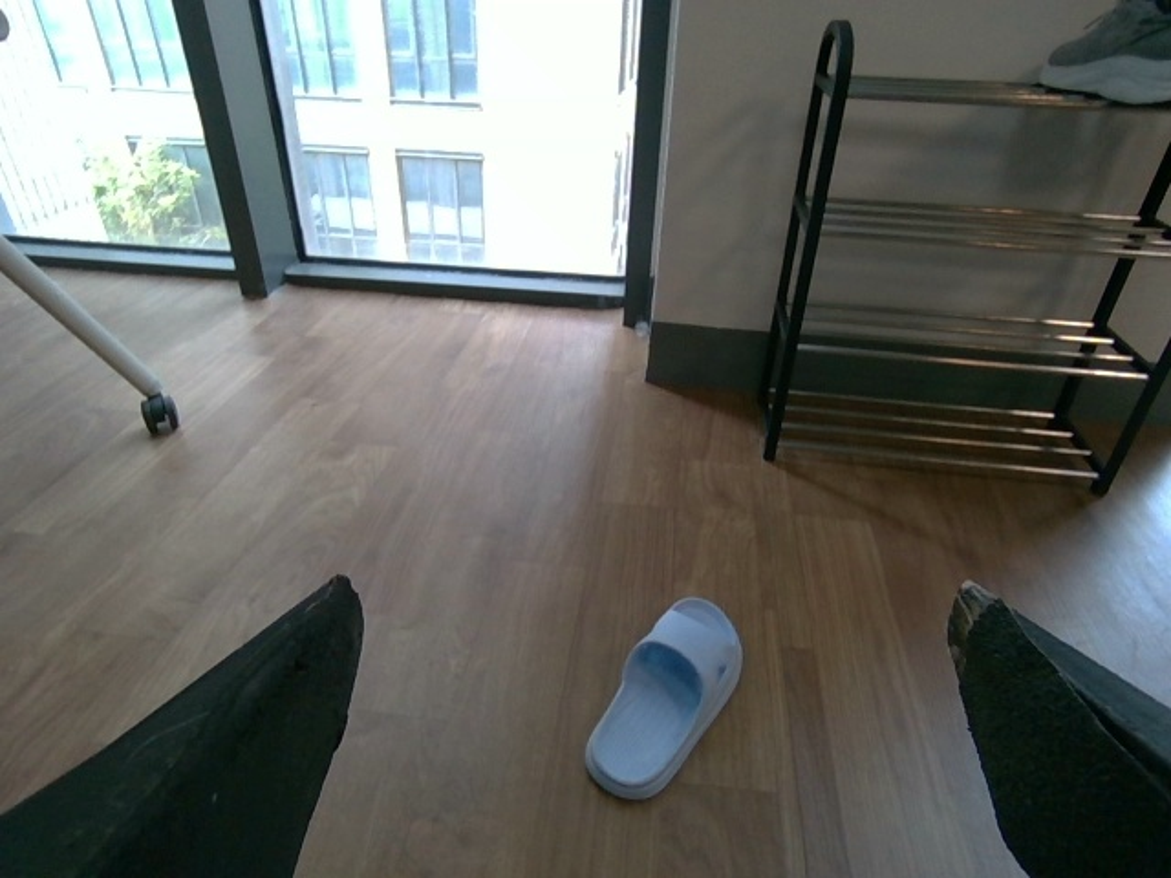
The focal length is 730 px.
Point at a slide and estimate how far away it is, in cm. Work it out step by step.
Location: (668, 695)
Edge pixels: (604, 789), (721, 612)
Span in the image = √((721 − 604)² + (789 − 612)²) = 212 px
Actual span ≈ 19.7 cm
Depth = focal length × actual span ÷ span in the image = 730 × 19.7 ÷ 212 = 67.8 cm
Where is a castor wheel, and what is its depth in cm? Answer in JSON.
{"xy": [158, 414], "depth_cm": 109.2}
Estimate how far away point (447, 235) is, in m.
1.645
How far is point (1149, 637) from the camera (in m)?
0.750
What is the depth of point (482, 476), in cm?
99.2
